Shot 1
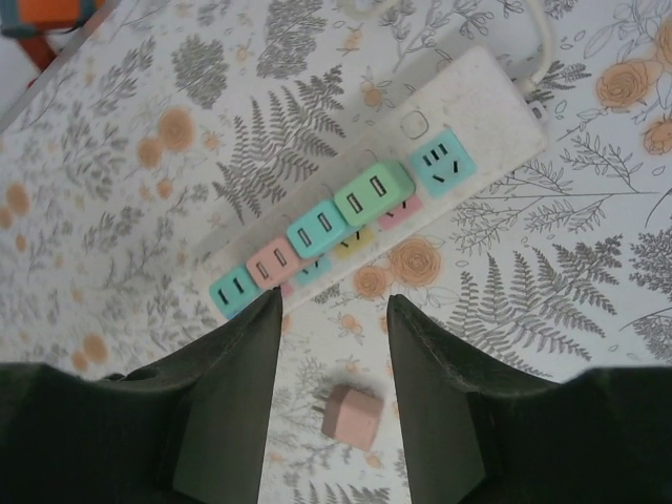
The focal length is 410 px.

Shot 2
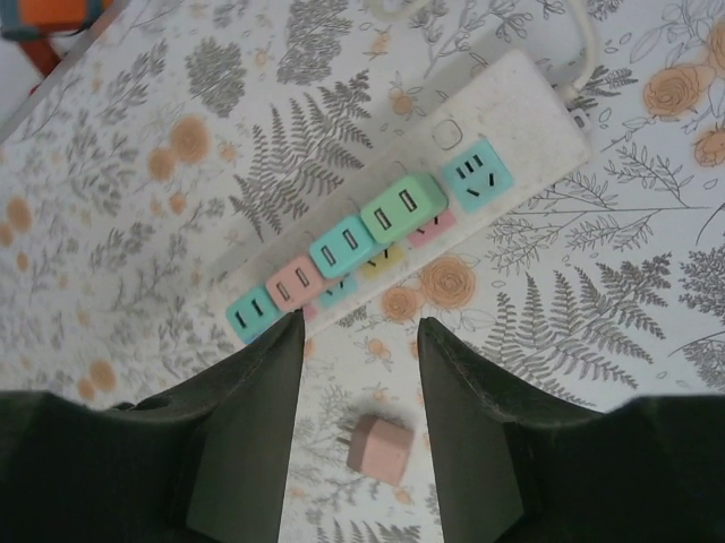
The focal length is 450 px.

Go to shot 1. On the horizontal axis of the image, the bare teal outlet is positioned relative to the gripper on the right.
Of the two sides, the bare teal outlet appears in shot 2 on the right.
